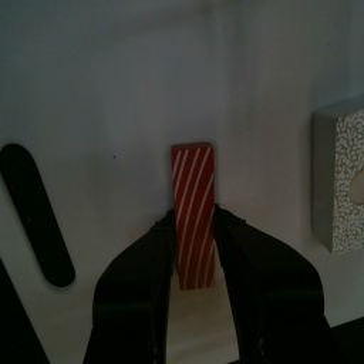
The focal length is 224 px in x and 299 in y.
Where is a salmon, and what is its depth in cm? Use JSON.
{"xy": [195, 214], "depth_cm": 12.7}
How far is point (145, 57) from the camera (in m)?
0.118
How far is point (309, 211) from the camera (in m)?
0.150
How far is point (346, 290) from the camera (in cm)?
17.3
